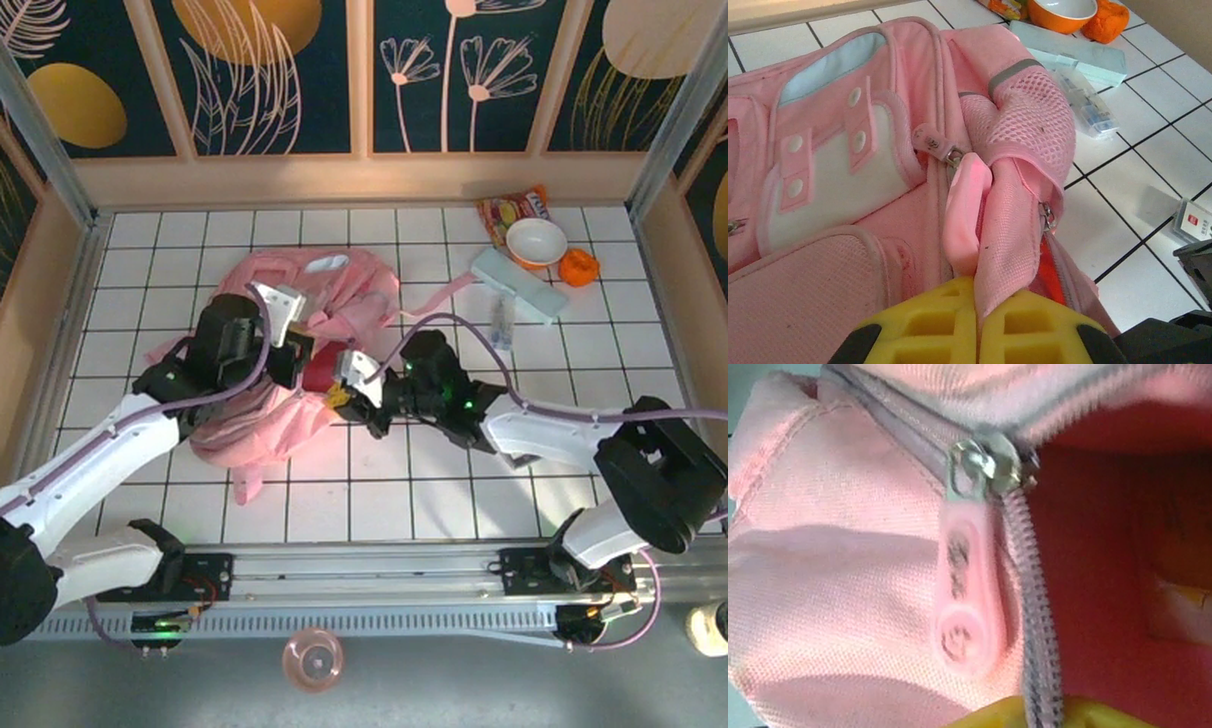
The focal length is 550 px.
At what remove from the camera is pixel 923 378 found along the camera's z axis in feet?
0.304

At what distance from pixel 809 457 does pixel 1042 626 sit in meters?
0.090

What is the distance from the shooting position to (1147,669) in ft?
0.540

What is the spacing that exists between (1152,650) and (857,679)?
9.6 cm

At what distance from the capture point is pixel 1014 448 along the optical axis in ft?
0.282

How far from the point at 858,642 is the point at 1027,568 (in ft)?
0.165

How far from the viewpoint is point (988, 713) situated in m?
0.086

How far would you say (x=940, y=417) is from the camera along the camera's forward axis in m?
0.101

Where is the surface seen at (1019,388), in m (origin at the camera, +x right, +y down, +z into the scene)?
(0.008, -0.024, 0.084)

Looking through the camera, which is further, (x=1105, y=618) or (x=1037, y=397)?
(x=1105, y=618)

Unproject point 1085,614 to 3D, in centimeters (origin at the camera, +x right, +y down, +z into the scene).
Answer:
(3.7, 2.2, 17.2)

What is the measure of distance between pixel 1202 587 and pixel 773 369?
0.355 meters

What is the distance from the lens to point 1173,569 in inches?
7.20

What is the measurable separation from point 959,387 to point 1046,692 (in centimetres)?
5.0

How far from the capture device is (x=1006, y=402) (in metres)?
0.086

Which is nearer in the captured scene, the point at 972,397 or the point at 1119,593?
the point at 972,397

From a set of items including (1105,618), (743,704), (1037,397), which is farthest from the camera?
(743,704)

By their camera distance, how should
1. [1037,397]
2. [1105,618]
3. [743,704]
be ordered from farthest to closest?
[743,704], [1105,618], [1037,397]

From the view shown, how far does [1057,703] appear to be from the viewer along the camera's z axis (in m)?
0.077

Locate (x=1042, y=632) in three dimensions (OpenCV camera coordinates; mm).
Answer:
(11, 13, 80)

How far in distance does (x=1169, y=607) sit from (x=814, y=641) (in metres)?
0.112

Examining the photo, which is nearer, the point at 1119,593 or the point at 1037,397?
the point at 1037,397

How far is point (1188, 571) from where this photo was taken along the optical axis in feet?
0.596
